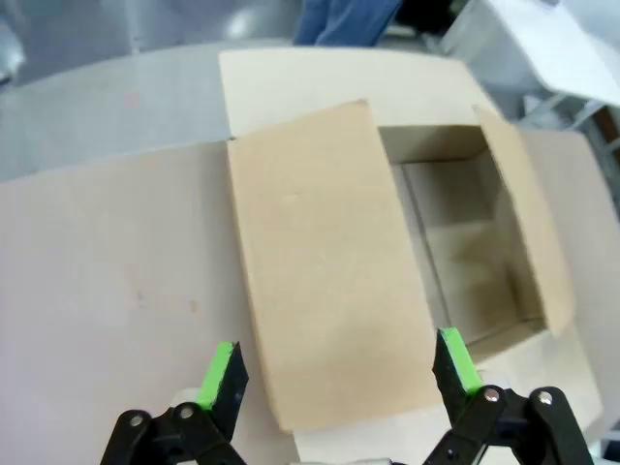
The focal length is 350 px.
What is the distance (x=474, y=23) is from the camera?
4.851ft

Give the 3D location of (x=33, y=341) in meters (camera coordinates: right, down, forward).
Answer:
(-0.308, 0.116, 0.293)

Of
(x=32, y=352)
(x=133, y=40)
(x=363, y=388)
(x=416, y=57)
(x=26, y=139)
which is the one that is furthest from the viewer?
(x=133, y=40)

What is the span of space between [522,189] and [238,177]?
27.9 cm

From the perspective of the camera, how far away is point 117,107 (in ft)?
4.407

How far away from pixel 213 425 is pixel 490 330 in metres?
0.420

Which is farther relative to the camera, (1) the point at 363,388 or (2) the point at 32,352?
(2) the point at 32,352

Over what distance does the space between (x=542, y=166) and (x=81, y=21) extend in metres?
2.241

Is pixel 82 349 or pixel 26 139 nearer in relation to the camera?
pixel 82 349

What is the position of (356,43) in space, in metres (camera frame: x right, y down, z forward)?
(0.141, -0.584, 0.939)

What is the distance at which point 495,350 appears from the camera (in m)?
0.317

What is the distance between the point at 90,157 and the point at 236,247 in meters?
1.271

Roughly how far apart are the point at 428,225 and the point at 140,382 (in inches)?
15.10

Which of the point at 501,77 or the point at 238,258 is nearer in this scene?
the point at 238,258

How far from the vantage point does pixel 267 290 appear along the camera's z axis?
0.847 feet

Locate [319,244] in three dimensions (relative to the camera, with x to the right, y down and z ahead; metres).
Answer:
(0.007, 0.005, 0.255)

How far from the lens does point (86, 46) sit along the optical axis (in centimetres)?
139.5

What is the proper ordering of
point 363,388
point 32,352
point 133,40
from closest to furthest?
point 363,388
point 32,352
point 133,40

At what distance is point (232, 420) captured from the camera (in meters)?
0.113

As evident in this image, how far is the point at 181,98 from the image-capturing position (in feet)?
4.653

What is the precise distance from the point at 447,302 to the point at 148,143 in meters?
1.335

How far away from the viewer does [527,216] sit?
0.298 metres

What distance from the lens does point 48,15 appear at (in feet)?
4.589
